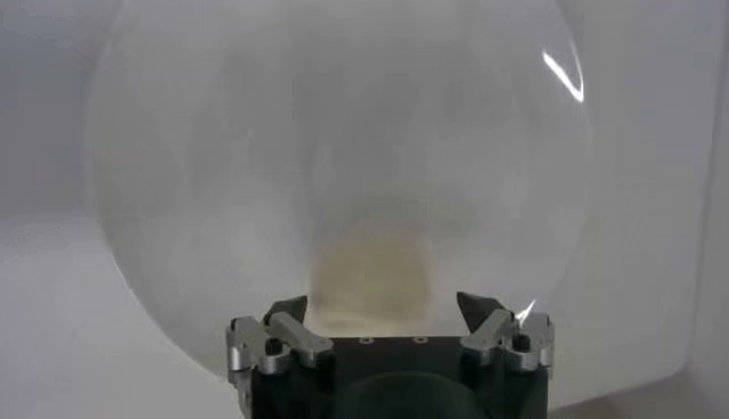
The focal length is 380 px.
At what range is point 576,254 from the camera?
311 mm

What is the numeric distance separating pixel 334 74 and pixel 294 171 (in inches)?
2.56

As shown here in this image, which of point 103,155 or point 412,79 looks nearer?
point 103,155

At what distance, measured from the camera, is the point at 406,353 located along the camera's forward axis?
0.157 metres

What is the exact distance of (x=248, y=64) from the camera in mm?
218

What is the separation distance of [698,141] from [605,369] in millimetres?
220

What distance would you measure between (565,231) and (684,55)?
0.594 feet

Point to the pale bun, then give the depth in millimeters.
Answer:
(370, 273), 262 millimeters

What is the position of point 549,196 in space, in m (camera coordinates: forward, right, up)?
(0.277, 0.135, 0.015)

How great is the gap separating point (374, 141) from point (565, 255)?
17.5 cm

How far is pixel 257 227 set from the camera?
0.777 feet

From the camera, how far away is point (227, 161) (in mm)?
225

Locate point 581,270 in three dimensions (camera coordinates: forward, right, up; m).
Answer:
(0.316, 0.181, -0.046)

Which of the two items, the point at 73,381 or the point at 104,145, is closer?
the point at 104,145

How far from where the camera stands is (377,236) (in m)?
0.259

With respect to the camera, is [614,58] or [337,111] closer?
[337,111]

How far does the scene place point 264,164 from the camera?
231 mm

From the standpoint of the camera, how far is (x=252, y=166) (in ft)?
0.752
